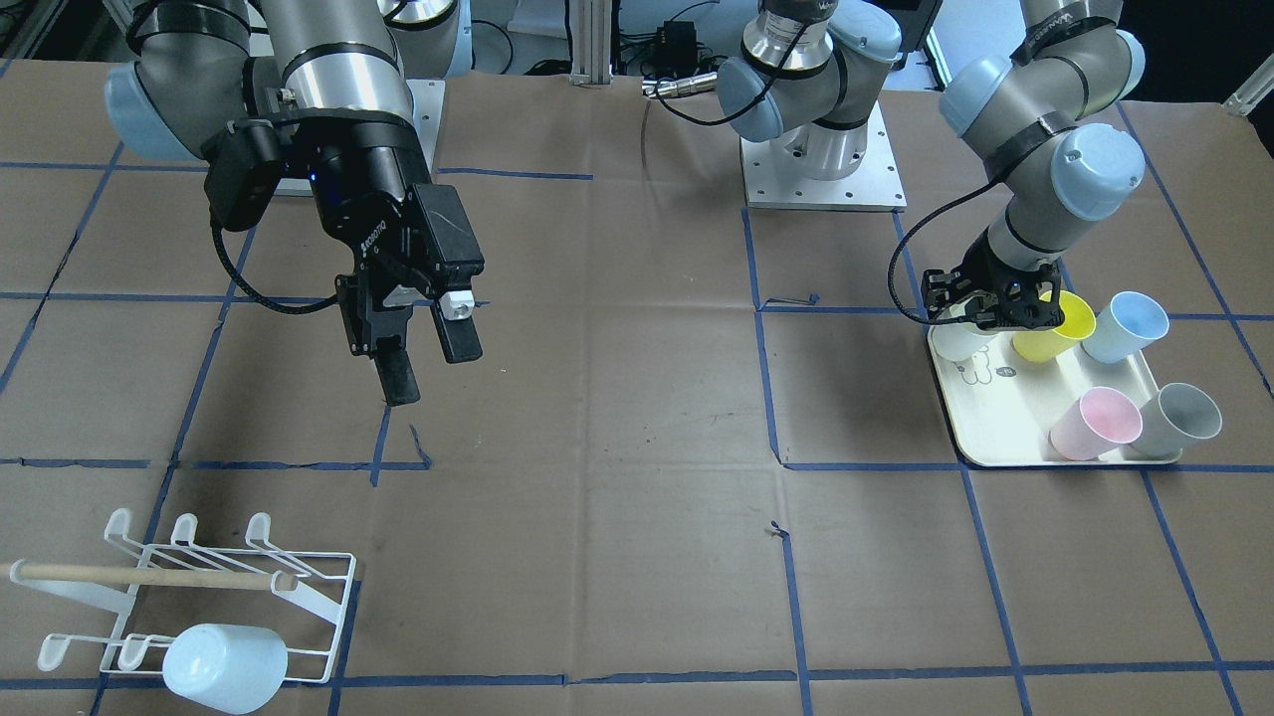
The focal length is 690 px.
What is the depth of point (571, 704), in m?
0.719
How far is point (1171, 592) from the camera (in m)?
0.810
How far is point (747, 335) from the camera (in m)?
0.958
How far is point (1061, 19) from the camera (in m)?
0.686
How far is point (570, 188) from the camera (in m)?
1.082
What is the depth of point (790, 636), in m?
0.767
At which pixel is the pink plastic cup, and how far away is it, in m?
(1103, 420), 0.873 m
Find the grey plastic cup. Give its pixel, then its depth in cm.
(1177, 415), 87.8 cm
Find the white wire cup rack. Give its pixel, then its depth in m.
(166, 593), 0.754 m
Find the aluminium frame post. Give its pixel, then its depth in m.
(591, 21), 1.092 m
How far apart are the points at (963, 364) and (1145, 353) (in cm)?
25.9
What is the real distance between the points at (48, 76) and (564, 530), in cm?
116.8
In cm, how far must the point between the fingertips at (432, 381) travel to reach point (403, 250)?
8.4
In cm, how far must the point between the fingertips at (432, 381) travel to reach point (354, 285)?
10.8
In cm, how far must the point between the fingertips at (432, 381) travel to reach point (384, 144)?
15.3
